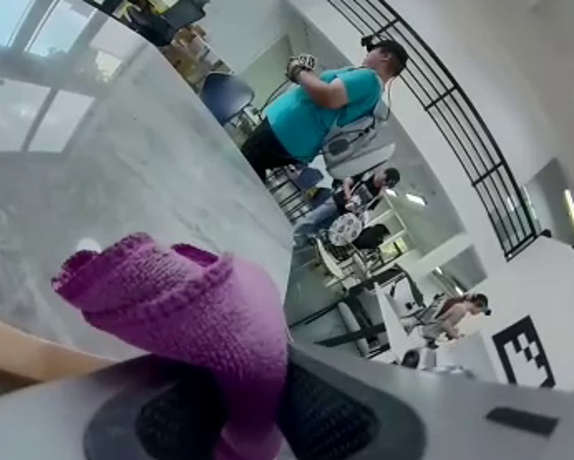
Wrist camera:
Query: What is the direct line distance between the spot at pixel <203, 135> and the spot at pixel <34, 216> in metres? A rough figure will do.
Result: 0.4 metres
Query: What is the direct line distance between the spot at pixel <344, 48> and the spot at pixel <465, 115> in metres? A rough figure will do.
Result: 2.4 metres
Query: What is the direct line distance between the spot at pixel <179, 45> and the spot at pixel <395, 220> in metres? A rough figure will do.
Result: 5.9 metres
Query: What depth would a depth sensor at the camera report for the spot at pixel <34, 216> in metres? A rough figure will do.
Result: 0.1 metres
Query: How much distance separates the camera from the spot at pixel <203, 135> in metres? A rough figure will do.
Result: 0.4 metres
